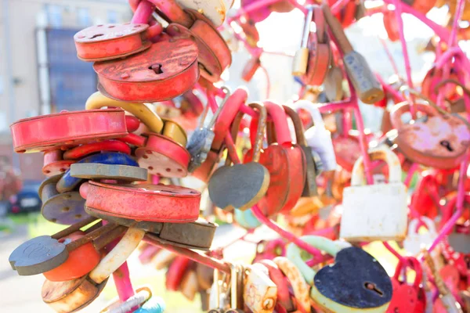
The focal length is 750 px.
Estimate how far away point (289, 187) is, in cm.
62.9
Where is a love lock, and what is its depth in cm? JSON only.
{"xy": [66, 129], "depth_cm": 52.6}
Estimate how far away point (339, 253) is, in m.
0.672
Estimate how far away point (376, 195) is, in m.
0.690
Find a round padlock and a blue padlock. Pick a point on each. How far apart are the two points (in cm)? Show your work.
Round padlock: at (151, 72), depth ≈ 54.3 cm
Blue padlock: at (93, 158), depth ≈ 55.9 cm
Difference in the image plane ≈ 7.7 cm
Depth difference = 55.9 - 54.3 = 1.6 cm
Total distance = √(difference in the image plane² + depth difference²) = √(7.7² + 1.6²) = 7.9 cm
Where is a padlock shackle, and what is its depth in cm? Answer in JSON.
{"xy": [128, 107], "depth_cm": 59.5}
